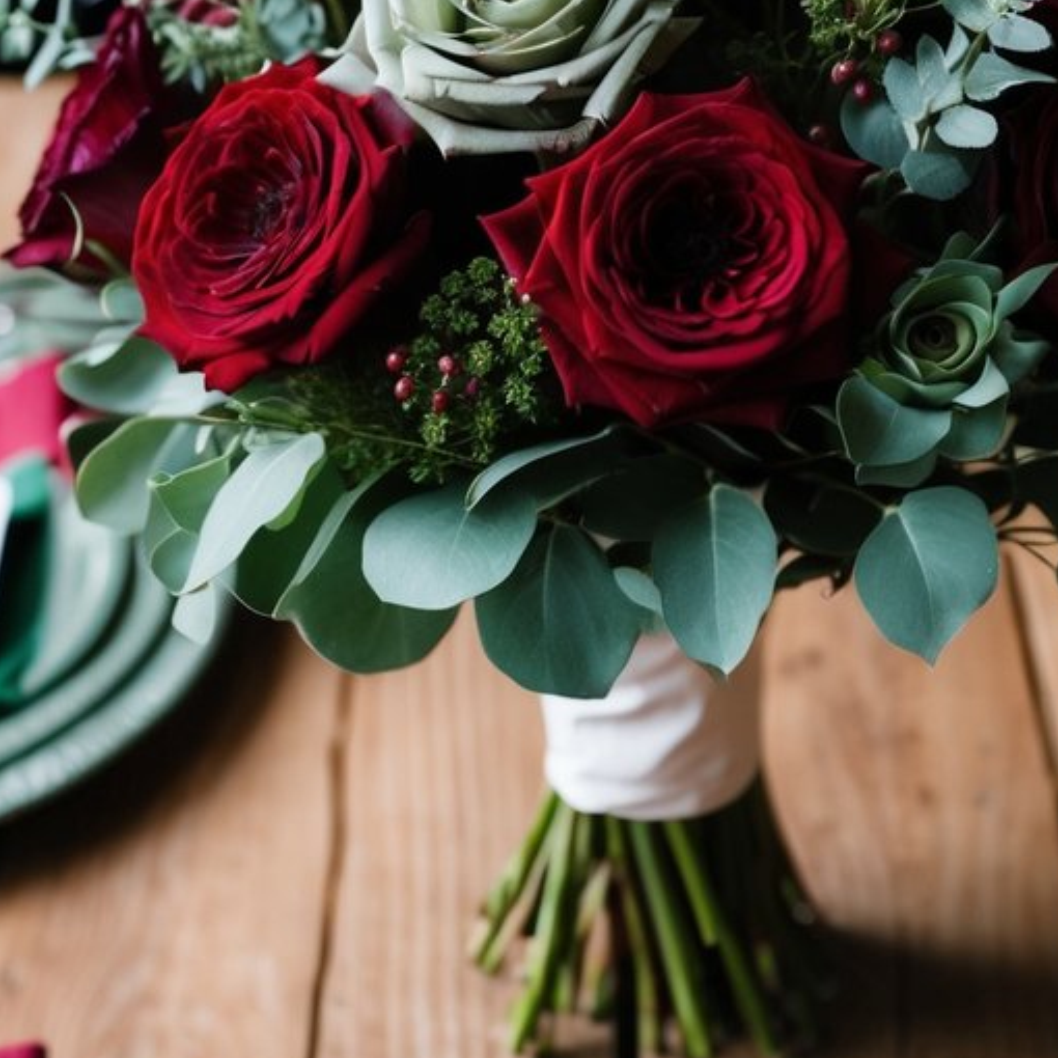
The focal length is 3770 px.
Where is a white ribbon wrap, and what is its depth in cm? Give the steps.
Position in the image: (656, 737)
Opposite edges: (548, 768), (760, 708)
Span in the image = sqrt((760 - 548)**2 + (768 - 708)**2) = 220 px
True span ~ 6.6 cm
Depth = focal length * true span / span in the image = 3770 * 6.6 / 220 = 113.1 cm
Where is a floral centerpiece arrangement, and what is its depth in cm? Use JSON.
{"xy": [700, 235], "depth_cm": 101.5}
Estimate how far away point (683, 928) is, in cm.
115.7
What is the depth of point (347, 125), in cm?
102.7
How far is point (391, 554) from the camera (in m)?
1.030
